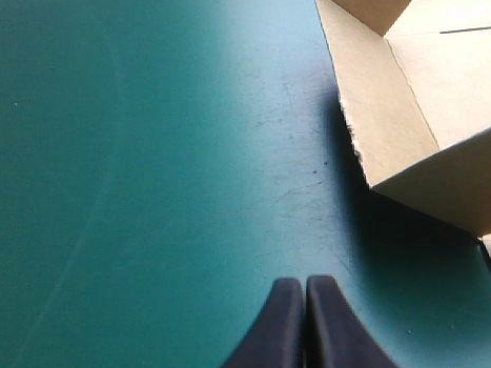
How far should you strafe to line up with the teal-green cover at (125,162)? Tell me briefly.
Around 5.4 in to the left.
How far in front of the tool tip does the teal-green cover at (125,162) sit along the approach axis, ignoring sideways offset? Tell me briefly.
Approximately 11.5 in.
